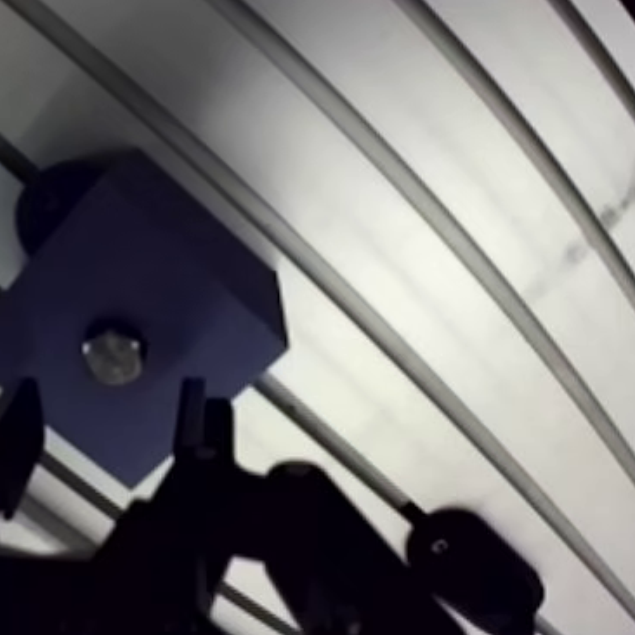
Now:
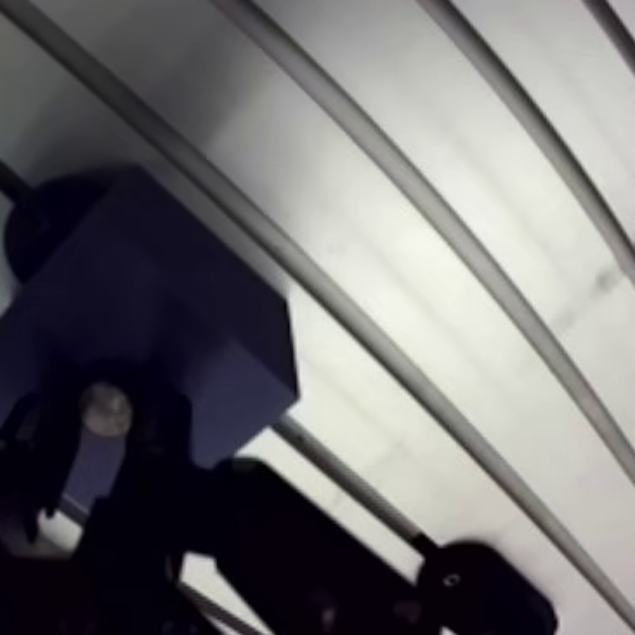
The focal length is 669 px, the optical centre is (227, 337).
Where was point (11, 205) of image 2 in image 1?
[22, 187]
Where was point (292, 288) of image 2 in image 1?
[280, 261]
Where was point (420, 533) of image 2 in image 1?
[409, 501]
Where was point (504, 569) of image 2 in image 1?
[490, 537]
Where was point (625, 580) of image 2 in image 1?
[608, 550]
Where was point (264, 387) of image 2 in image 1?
[253, 337]
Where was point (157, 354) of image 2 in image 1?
[160, 307]
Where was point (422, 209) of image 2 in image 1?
[400, 187]
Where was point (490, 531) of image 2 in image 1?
[475, 499]
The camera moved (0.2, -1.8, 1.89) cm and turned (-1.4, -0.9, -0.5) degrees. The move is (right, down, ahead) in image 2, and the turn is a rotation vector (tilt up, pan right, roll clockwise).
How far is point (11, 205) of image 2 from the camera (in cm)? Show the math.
Match in image 1: (22, 187)
Lens distortion: too large to triangulate
Depth ≈ 23.0 cm
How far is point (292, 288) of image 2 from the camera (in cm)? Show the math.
Match in image 1: (280, 261)
Lens distortion: small
With the camera's turn undone = (280, 261) rotated by (1.4, 0.9, 0.5) degrees = (292, 245)
Shift in y = 245 − 288 = -43 px
Pixels from centre = 245 − 337 = -92 px
Depth = (focal length × move down − pixels from centre × move ahead) / shift = (669 × (-1.8) − (-92) × 1.89) / (-43) = (-1204.2 − (-173.88)) / (-43) = -1030.32 / (-43) = 24.0 cm
